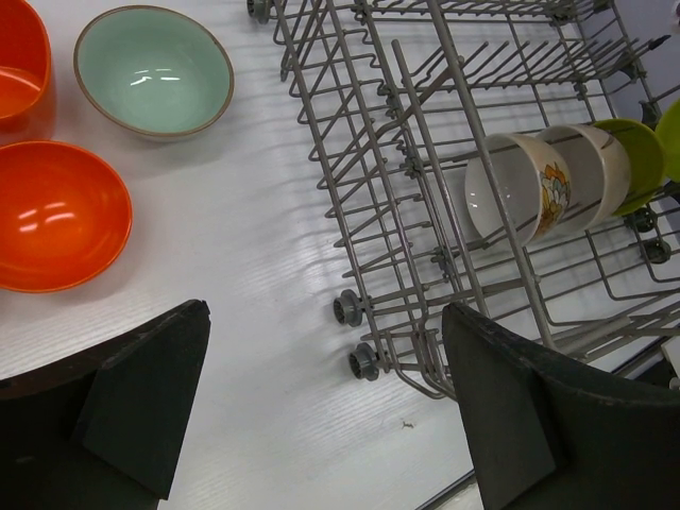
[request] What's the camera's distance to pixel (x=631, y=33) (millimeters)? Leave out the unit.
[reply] 586
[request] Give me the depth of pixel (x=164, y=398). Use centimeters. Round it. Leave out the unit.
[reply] 11
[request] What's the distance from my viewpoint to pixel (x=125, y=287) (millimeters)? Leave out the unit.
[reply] 346
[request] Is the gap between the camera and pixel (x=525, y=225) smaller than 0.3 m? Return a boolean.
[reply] False
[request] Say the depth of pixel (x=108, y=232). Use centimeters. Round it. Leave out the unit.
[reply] 33
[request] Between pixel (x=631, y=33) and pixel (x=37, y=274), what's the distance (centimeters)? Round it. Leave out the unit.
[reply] 77
